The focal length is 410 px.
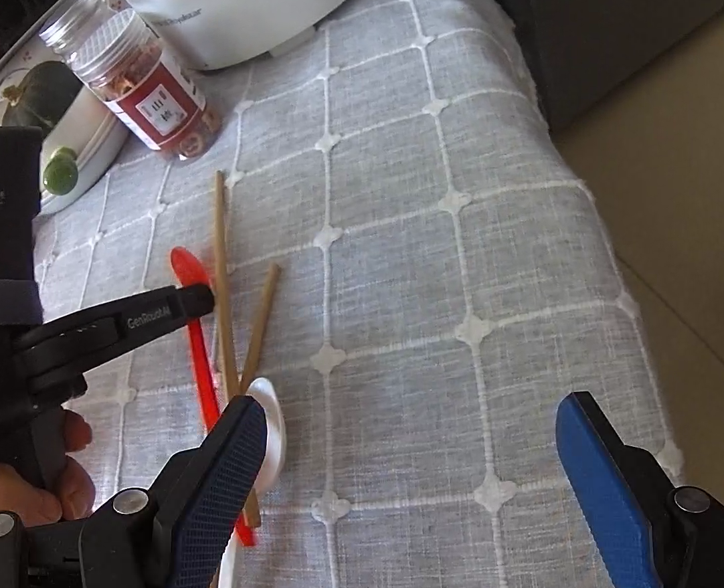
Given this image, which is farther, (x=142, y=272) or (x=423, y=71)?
(x=142, y=272)

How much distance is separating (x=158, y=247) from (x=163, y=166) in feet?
0.283

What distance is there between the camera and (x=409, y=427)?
0.204 m

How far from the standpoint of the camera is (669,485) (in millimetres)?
72

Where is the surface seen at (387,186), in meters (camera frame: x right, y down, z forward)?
(0.014, -0.059, 0.266)

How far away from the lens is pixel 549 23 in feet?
1.405

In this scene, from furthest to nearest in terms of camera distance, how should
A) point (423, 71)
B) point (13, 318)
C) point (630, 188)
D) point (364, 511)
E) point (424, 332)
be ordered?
1. point (630, 188)
2. point (423, 71)
3. point (424, 332)
4. point (364, 511)
5. point (13, 318)

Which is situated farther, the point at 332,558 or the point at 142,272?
the point at 142,272

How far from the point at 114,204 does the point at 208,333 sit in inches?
7.51

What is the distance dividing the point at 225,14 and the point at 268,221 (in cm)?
18.0

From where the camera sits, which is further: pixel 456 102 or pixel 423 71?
pixel 423 71

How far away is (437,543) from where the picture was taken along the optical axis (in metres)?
0.177

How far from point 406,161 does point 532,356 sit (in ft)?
0.437

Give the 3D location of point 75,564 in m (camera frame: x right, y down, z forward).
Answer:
(-0.048, 0.045, 0.062)

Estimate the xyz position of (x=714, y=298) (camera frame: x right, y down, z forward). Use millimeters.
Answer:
(381, 10, 433)

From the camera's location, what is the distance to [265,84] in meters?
0.361

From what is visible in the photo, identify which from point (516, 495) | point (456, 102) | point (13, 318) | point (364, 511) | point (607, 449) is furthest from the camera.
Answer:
point (456, 102)

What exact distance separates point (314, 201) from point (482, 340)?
0.134 m

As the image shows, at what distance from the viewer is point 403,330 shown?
0.226 metres

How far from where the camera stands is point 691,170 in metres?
0.497

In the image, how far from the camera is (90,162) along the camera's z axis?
14.83 inches

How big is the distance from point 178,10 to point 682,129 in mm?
608

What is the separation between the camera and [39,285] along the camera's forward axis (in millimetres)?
384
